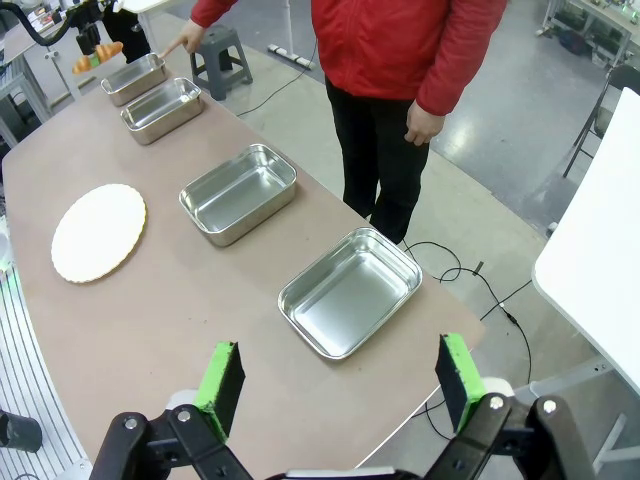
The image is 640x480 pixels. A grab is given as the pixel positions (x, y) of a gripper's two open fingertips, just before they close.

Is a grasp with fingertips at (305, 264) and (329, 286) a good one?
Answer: Yes

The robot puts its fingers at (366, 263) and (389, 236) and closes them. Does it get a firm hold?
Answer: Yes

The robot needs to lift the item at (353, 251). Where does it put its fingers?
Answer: [[355, 334], [368, 355]]

